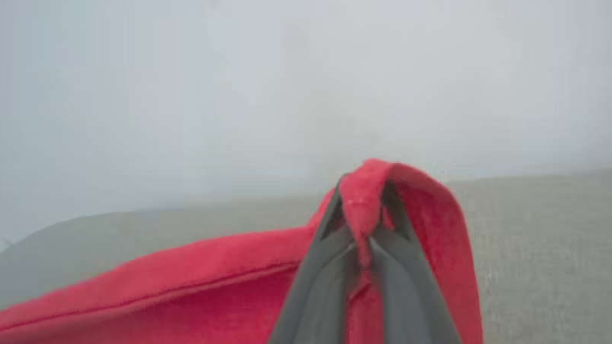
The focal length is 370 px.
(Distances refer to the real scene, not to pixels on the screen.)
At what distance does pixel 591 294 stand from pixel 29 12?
33.05 inches

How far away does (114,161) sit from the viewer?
76.9cm

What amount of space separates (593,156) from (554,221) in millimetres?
279

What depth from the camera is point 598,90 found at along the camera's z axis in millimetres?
418

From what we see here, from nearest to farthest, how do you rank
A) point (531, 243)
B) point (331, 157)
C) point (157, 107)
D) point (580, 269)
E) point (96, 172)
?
point (580, 269), point (531, 243), point (331, 157), point (157, 107), point (96, 172)

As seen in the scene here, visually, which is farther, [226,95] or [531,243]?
[226,95]

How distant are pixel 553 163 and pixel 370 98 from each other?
28.1 cm

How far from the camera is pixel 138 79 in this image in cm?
65.5

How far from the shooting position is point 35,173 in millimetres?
864

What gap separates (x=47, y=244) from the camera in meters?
0.515

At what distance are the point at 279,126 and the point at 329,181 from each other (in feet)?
0.397

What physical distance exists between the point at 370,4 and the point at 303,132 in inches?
8.70

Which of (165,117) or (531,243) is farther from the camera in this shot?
(165,117)

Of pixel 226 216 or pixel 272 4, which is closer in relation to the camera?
pixel 226 216

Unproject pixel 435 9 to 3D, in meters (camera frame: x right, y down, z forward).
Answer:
(0.163, -0.206, 0.443)

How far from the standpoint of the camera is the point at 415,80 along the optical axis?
0.497m

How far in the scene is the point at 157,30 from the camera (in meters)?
0.597

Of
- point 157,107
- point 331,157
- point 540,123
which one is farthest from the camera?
point 157,107

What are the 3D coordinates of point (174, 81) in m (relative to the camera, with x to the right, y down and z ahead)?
(-0.206, -0.145, 0.632)

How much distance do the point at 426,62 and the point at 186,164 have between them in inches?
17.87

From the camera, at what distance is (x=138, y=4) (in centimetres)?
58.5

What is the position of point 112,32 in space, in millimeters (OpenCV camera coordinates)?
(-299, -219, 626)

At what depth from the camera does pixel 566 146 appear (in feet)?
1.531
